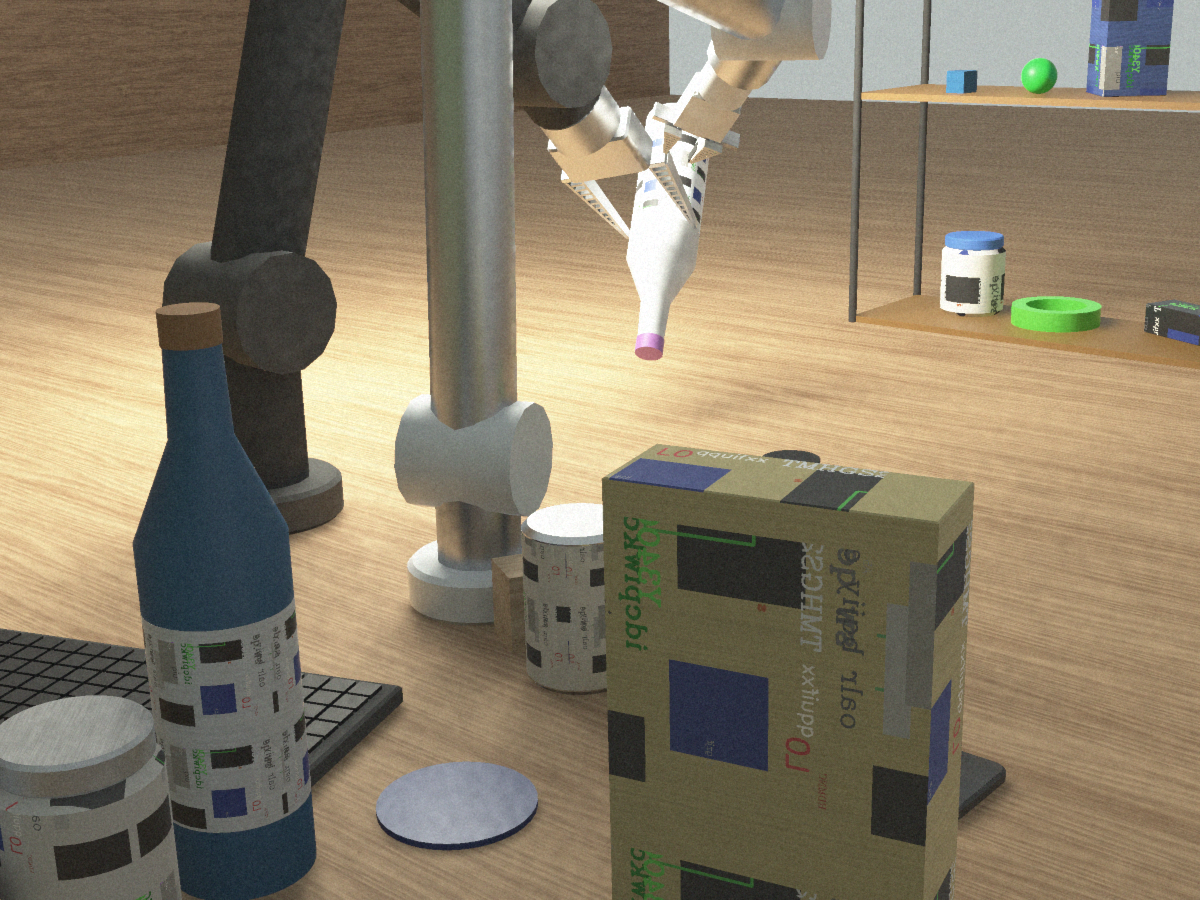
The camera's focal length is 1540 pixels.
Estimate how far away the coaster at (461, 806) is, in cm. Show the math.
Physical size ≈ 9.1 cm
Opposite edges: (376, 806), (537, 806)
Size in pixels = 537 - 376 = 161 px
Distance from the camera = focal length · physical size / size in pixels = 1540 · 9.1 / 161 = 87.0 cm
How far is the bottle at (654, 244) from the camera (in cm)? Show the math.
Physical size ≈ 7.3 cm
Opposite edges: (629, 241), (697, 249)
Size in pixels = √((697 - 629)² + (249 - 241)²) = 68 px
Distance from the camera = focal length · physical size / size in pixels = 1540 · 7.3 / 68 = 165.3 cm
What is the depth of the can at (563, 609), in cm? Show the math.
Physical size ≈ 12.4 cm
Opposite edges: (561, 504), (566, 693)
Size in pixels = √((566 - 561)² + (693 - 504)²) = 189 px
Distance from the camera = focal length · physical size / size in pixels = 1540 · 12.4 / 189 = 101.0 cm
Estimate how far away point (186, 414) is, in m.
0.74
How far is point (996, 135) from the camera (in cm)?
438.1
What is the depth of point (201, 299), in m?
1.28
